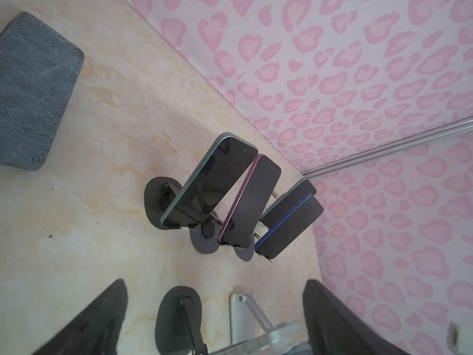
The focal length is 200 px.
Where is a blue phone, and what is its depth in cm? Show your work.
Location: (307, 210)
Edges: (261, 255), (317, 201)
Size in pixels = sqrt((317 - 261)^2 + (255 - 201)^2) = 78 px
Physical size ≈ 14.6 cm
Depth = focal length * physical size / size in pixels = 200 * 14.6 / 78 = 37.4 cm
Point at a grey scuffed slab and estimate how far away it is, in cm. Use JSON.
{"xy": [2, 127], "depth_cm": 18.3}
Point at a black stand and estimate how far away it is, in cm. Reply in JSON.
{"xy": [179, 314], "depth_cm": 28.8}
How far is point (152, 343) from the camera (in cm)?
25.6
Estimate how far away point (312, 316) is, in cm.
8.5
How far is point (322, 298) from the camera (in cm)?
8.0
